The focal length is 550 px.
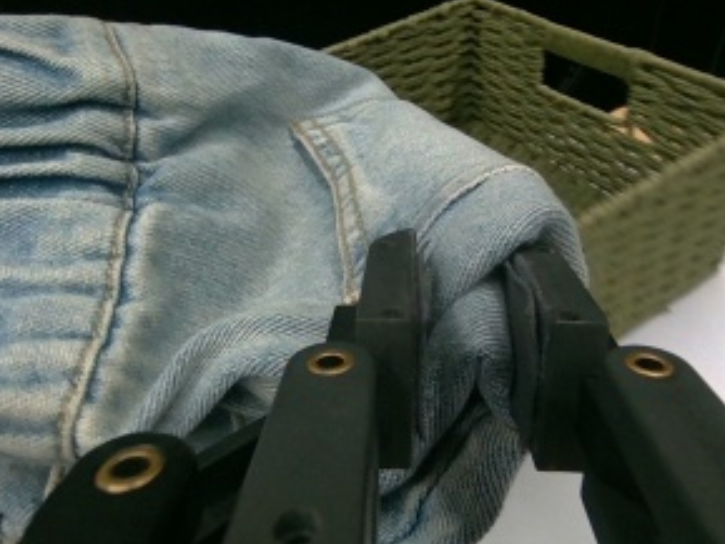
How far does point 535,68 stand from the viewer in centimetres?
39.6

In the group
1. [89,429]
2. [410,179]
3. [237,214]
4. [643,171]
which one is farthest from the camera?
[643,171]

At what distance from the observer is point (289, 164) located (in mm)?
172

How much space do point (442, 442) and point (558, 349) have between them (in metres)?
0.033

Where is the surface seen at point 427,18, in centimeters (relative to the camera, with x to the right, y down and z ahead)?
(5.1, -19.6, 41.4)

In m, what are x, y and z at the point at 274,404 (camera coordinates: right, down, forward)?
(-0.010, 0.016, 0.066)

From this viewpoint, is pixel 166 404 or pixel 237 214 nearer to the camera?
pixel 166 404

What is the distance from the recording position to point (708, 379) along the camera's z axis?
285mm

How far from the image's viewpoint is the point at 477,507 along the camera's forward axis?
0.316 feet

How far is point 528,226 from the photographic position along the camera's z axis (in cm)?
9.6

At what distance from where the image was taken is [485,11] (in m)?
0.420

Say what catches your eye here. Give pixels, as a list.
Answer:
- basket (640,166)

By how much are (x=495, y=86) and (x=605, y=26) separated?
961mm

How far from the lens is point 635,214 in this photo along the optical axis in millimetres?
238

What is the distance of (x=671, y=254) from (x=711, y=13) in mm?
1129

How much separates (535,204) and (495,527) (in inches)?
8.22

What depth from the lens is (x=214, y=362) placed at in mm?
117

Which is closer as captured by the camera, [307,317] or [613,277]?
[307,317]
